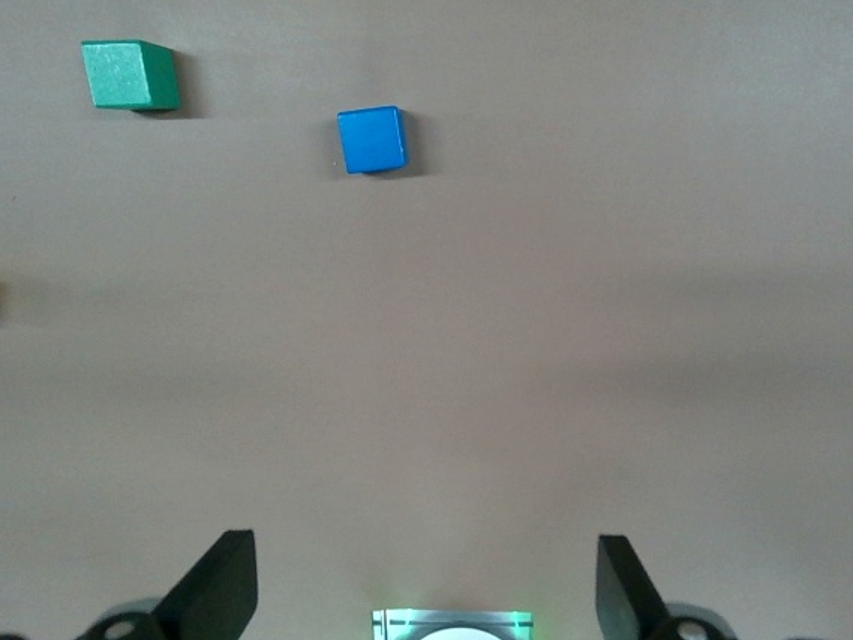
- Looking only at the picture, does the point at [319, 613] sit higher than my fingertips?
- No.
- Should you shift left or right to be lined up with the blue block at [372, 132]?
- Left, that's it.
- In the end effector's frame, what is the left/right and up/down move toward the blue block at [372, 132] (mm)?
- Move 62 mm to the left and 183 mm up.
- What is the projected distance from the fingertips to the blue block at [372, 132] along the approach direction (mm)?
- The blue block at [372, 132]: 305 mm.
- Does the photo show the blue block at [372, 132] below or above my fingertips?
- In the photo, the blue block at [372, 132] is above the fingertips.
